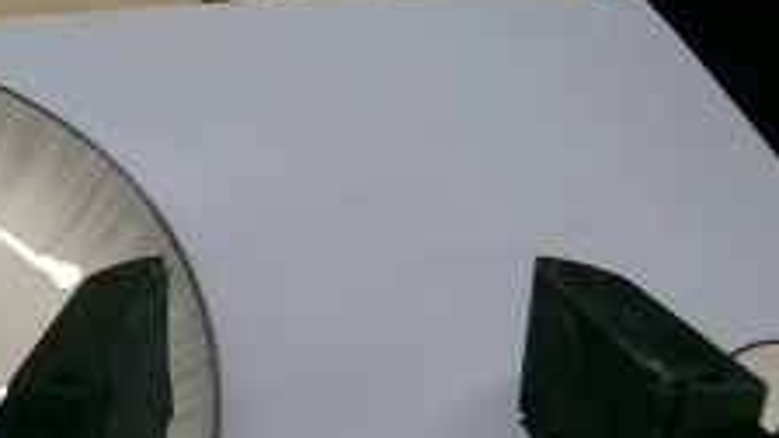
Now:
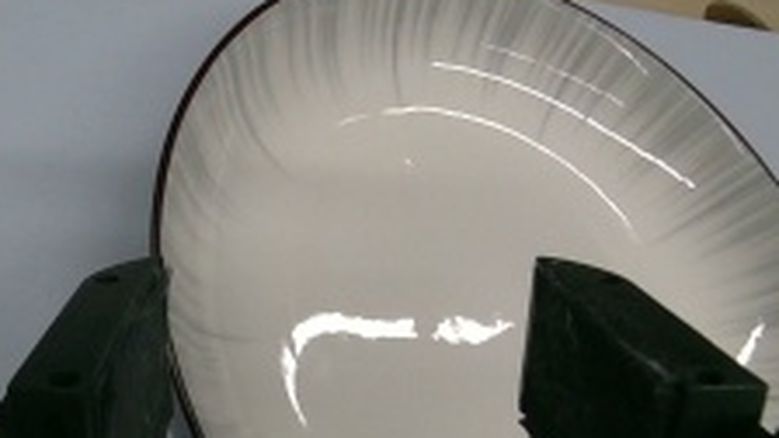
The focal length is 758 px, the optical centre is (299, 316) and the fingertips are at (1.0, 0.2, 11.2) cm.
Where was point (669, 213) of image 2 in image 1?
[49, 220]
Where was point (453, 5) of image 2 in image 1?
out of view
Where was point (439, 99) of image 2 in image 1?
out of view
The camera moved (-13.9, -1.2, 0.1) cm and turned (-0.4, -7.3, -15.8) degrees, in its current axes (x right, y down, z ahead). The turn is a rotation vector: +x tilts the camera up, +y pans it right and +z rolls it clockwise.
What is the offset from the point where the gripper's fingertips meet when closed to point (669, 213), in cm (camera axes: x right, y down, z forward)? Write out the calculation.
In image 1: (49, 220)
Lens distortion: small
Without the rotation = (49, 220) rotated by (0.4, 7.3, 15.8) degrees = (186, 168)
Shift in x = 186 - 669 = -483 px
Pixels from centre = 186 - 299 = -113 px
Depth = (focal length · move right - pixels from centre · move ahead) / shift = (758 · (-13.9) - (-113) · 0.1) / (-483) = (-10536.2 - (-11.3)) / (-483) = -10524.9 / (-483) = 21.8 cm
Right of the camera = (x - centre x) · depth / focal length = (669 - 299) · 21.8 / 758 = 10.6 cm
Down from the camera = (y - centre y) · depth / focal length = (213 - 316) · 21.8 / 758 = -3.0 cm
Offset = (right, down, depth) - fingertips = (10.6, -3.0, 21.8) - (1.0, 0.2, 11.2) = (9.6, -3.2, 10.6) cm
Between the fingers? no
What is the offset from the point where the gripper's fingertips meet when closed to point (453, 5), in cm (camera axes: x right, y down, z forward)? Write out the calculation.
In image 1: out of view, so can't triangulate
Depth ≈ 19.7 cm
Right of the camera = (x - centre x) · depth / focal length = (453 - 299) · 19.7 / 758 = 4.0 cm
Down from the camera = (y - centre y) · depth / focal length = (5 - 316) · 19.7 / 758 = -8.1 cm
Offset = (right, down, depth) - fingertips = (4.0, -8.1, 19.7) - (1.0, 0.2, 11.2) = (3.0, -8.3, 8.5) cm
Between the fingers? no
